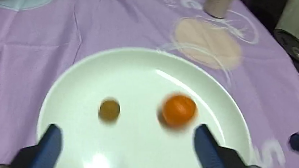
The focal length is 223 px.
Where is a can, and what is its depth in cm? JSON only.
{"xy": [219, 3], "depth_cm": 50.0}
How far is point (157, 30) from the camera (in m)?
0.43
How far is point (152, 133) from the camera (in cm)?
26.3
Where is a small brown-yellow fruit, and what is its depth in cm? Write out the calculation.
Pixel: (109, 110)
Edge pixels: (108, 123), (110, 98)
Size in pixels = √((110 − 108)² + (123 − 98)²) = 25 px
Actual size ≈ 3.0 cm
Depth = focal length × actual size ÷ size in pixels = 223 × 3.0 ÷ 25 = 26.8 cm
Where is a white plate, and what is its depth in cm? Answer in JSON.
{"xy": [214, 88], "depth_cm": 30.5}
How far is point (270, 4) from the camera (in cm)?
129.1
